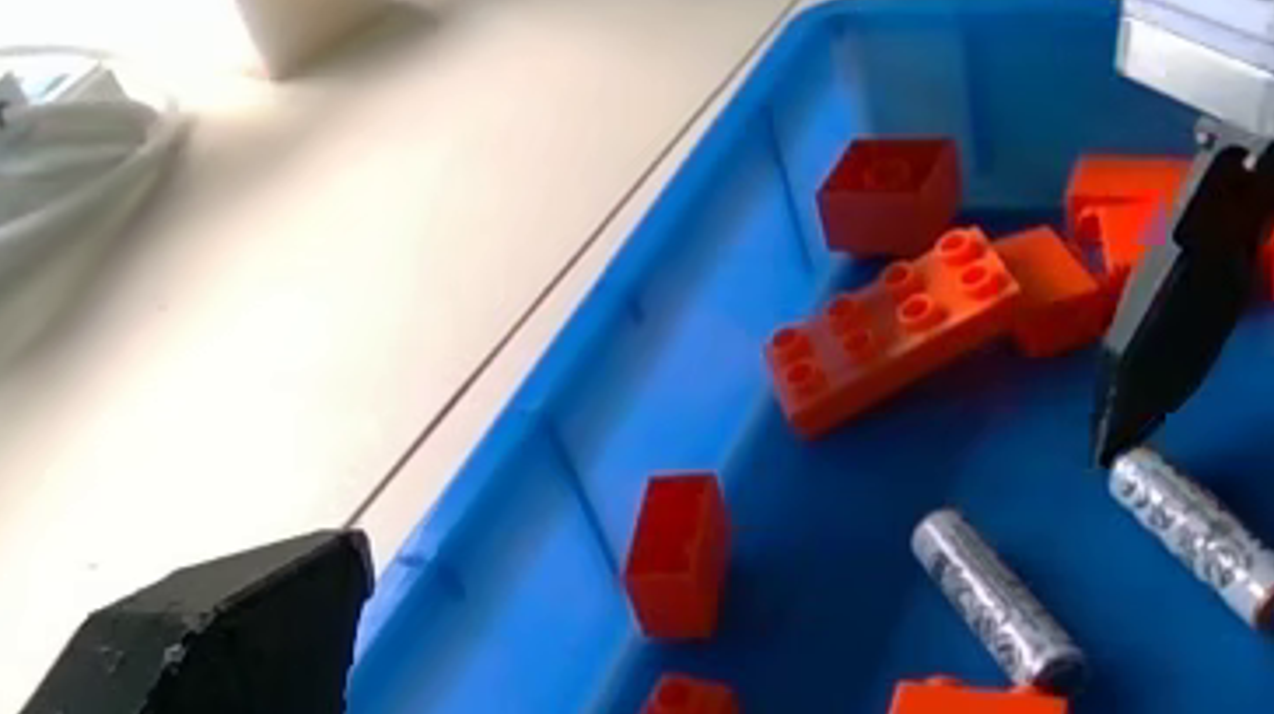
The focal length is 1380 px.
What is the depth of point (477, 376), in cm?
36.1
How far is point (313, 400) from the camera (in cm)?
37.7
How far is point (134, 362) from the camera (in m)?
0.42
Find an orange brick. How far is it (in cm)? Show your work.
Position in the image: (939, 309)
Edges: (778, 395), (1001, 270)
Size in the image = √((1001 - 778)² + (395 - 270)²) = 256 px
Real size ≈ 5.7 cm
Distance from the camera = focal length · real size / size in the image = 1380 · 5.7 / 256 = 30.7 cm
